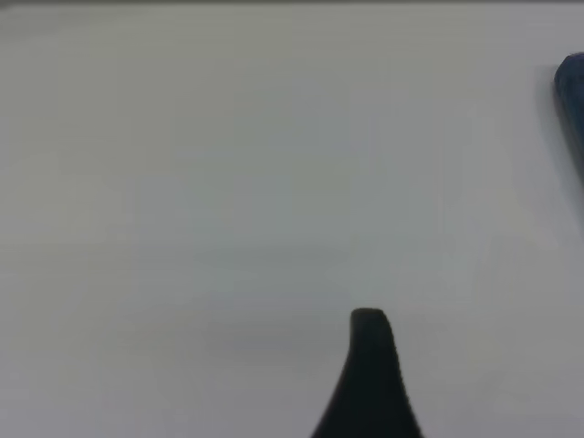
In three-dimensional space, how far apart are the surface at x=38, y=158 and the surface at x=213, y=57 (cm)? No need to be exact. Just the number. 19
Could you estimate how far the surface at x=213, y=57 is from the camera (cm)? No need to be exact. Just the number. 55
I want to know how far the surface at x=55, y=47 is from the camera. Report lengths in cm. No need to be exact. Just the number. 56
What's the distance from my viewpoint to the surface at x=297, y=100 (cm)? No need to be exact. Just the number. 52
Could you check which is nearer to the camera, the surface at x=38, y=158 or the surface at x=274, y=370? surface at x=274, y=370
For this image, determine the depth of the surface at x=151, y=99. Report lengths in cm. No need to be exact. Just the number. 52
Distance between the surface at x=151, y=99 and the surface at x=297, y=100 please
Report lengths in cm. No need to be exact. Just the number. 13
